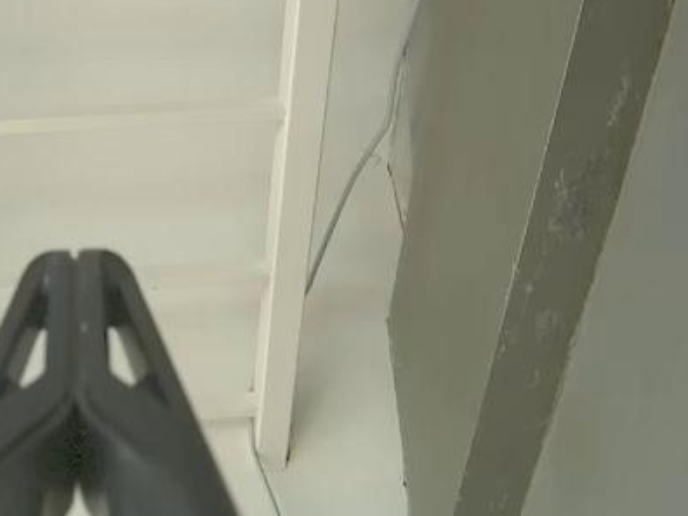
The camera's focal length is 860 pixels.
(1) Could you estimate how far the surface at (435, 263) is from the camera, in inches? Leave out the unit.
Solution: 40.9
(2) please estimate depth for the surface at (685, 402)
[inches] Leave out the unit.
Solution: 31.4
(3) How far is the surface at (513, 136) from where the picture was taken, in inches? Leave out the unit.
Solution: 33.7
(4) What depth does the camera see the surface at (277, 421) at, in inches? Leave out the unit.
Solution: 42.2
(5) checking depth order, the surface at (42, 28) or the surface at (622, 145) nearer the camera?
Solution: surface at (622, 145)
